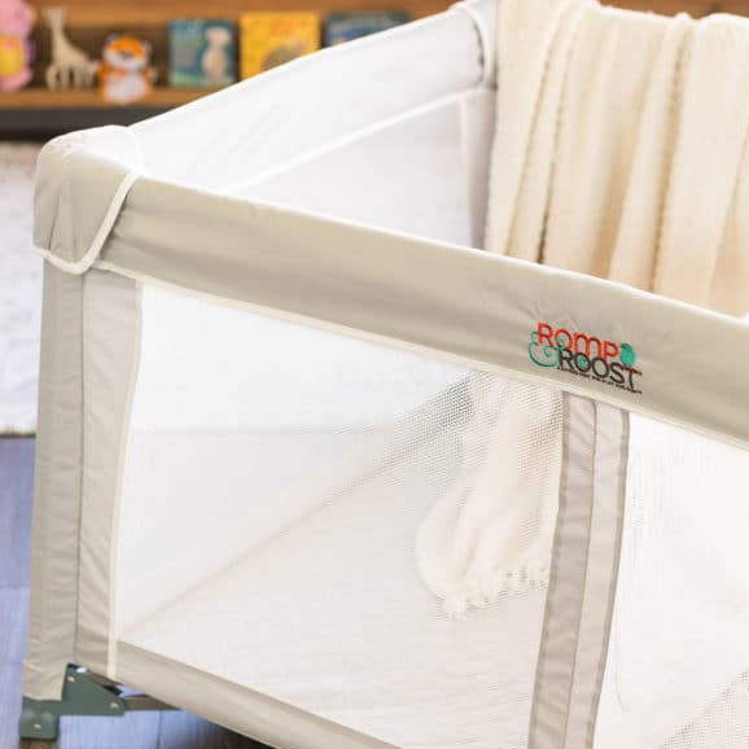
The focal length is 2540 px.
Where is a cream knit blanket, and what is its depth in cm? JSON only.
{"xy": [603, 209], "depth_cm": 360.9}
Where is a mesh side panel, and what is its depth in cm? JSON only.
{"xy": [319, 535], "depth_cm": 311.3}
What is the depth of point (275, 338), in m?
3.083
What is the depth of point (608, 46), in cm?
355.6
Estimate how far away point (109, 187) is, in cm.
302.3
